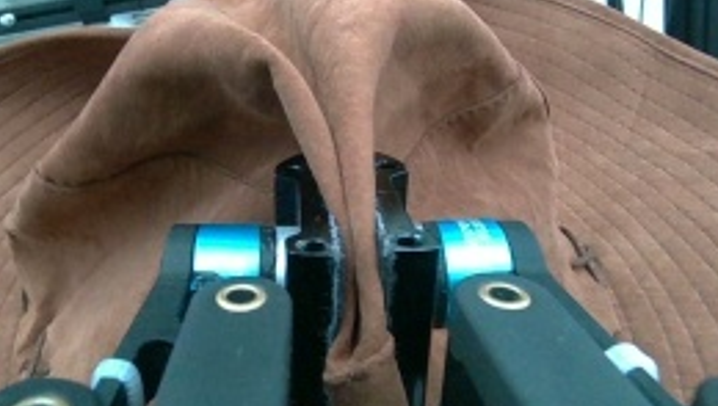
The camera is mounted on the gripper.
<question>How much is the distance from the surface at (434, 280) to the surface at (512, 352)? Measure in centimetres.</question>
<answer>2.3 cm.</answer>
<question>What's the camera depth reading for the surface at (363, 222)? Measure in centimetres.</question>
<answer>9.5 cm.</answer>
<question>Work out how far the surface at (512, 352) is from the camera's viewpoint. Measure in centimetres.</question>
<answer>6.8 cm.</answer>
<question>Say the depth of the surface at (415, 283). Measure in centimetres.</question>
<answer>8.9 cm.</answer>
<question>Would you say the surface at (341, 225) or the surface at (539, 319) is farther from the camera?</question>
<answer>The surface at (341, 225).</answer>
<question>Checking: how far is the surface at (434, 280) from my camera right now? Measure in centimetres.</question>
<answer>8.9 cm.</answer>
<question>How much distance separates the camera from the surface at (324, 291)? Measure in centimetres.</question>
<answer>8.7 cm.</answer>
